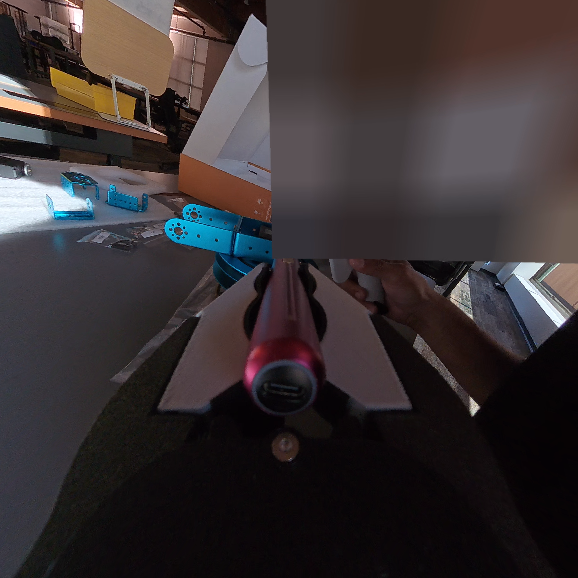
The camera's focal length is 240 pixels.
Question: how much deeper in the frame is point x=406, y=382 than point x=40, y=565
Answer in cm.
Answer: Around 2.9 centimetres deeper.

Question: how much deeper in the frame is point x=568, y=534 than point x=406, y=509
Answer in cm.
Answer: Around 12.7 centimetres deeper.

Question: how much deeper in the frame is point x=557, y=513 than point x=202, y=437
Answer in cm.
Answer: Around 11.8 centimetres deeper.

